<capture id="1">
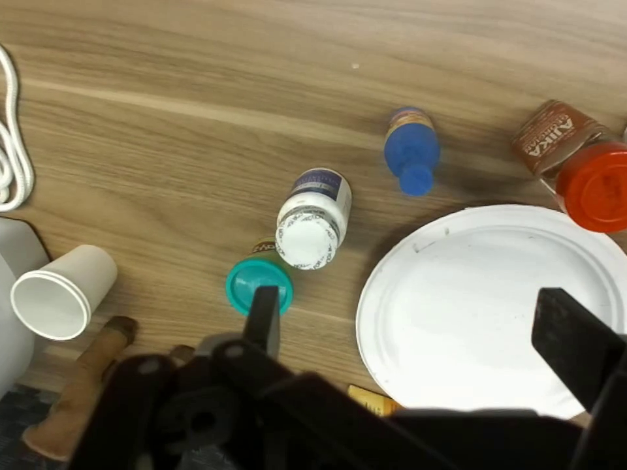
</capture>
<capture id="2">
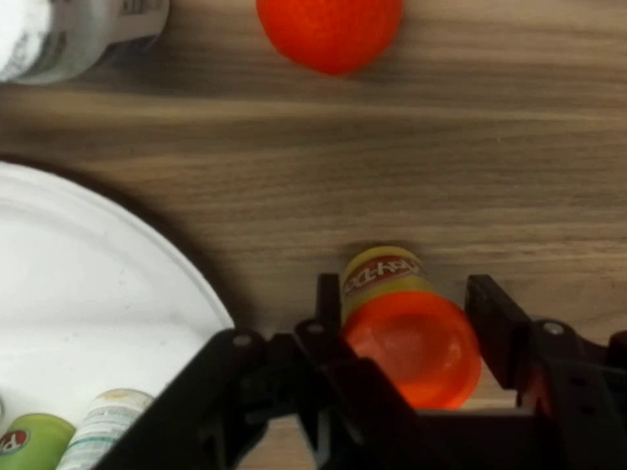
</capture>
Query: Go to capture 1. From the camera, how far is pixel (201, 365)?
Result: 0.116 m
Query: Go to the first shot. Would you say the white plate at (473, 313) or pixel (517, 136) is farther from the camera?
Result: the white plate at (473, 313)
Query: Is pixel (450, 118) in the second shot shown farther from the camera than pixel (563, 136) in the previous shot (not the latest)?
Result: no
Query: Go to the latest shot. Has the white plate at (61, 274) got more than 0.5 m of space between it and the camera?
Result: no
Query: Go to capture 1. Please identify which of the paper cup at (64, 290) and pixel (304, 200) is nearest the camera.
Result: pixel (304, 200)
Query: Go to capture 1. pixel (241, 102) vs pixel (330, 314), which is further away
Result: pixel (330, 314)
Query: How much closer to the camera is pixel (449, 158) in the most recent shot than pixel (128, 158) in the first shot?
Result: 0.185 m
